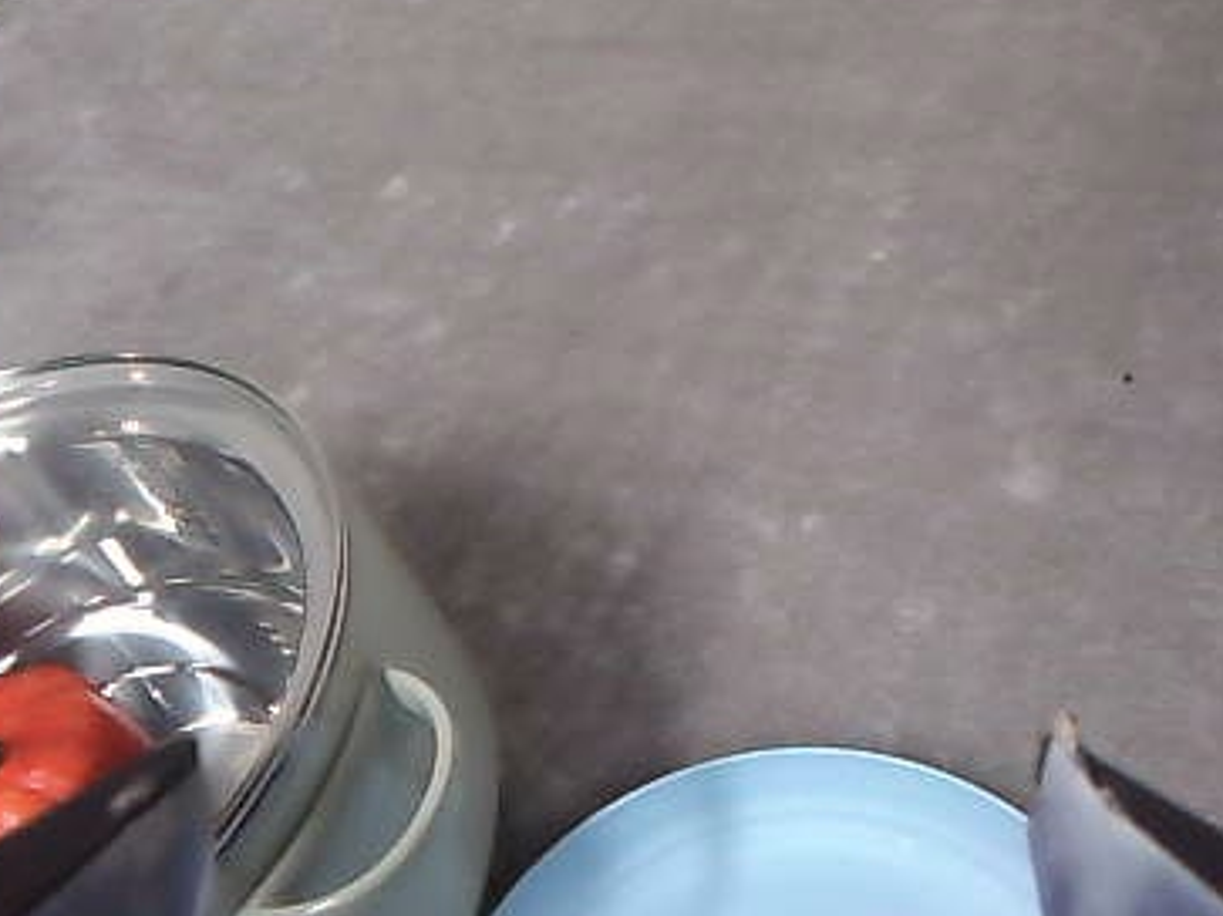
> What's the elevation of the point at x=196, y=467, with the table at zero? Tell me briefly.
It's 0.114 meters up.
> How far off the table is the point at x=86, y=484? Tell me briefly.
It's 0.112 meters up.
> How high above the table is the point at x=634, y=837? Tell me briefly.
It's 0.016 meters up.
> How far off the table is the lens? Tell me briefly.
It's 0.409 meters up.
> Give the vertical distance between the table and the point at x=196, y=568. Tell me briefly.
Its height is 0.075 meters.
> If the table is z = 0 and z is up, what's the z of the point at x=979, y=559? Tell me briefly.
Its height is 0.000 meters.
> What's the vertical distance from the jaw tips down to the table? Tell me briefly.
I'd estimate 0.296 meters.
